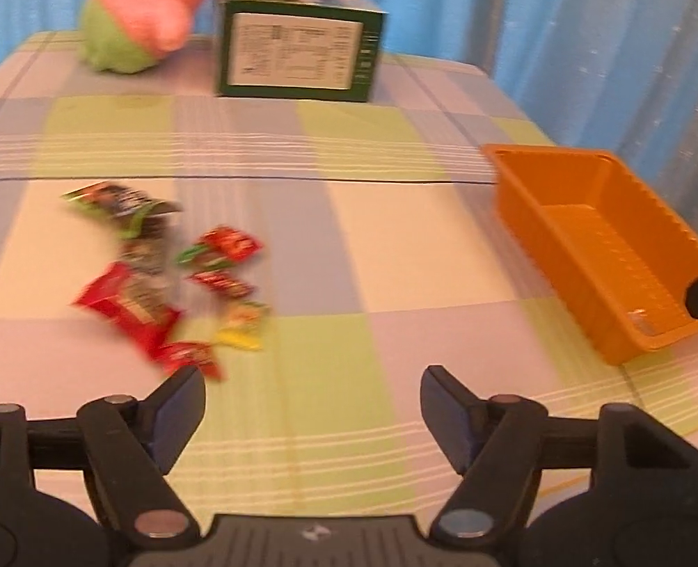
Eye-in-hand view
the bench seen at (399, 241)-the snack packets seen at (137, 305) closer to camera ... The snack packets
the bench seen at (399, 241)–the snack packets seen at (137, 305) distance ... 244 millimeters
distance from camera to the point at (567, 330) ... 431 millimeters
